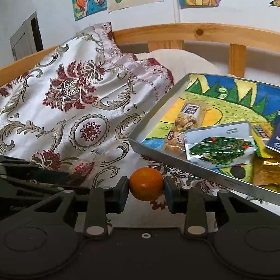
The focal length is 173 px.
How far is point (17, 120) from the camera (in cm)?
31.7
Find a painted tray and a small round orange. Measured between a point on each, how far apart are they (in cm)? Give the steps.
Painted tray: at (225, 181), depth ≈ 19.9 cm
Small round orange: at (146, 182), depth ≈ 13.2 cm
Gap in the image plane ≈ 10.3 cm
Depth gap = 19.9 − 13.2 = 6.7 cm
Straight-line distance = √(gap in the image plane² + depth gap²) = √(10.3² + 6.7²) = 12.3 cm
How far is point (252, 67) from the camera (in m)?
0.39
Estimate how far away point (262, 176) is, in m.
0.17
